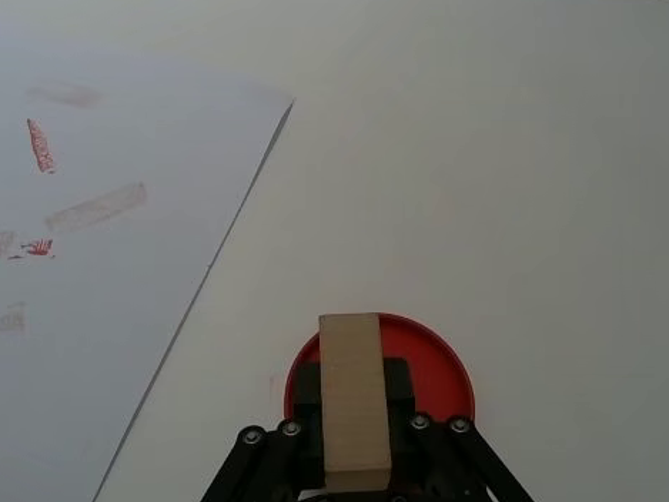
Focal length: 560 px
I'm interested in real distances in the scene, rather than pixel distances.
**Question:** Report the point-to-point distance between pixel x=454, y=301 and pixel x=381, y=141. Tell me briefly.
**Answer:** My estimate is 9cm.

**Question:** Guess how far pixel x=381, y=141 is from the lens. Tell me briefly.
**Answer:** 27cm.

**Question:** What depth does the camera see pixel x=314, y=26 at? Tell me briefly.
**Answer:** About 31cm from the camera.

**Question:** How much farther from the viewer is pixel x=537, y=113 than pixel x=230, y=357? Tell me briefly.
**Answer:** The gap is 7cm.

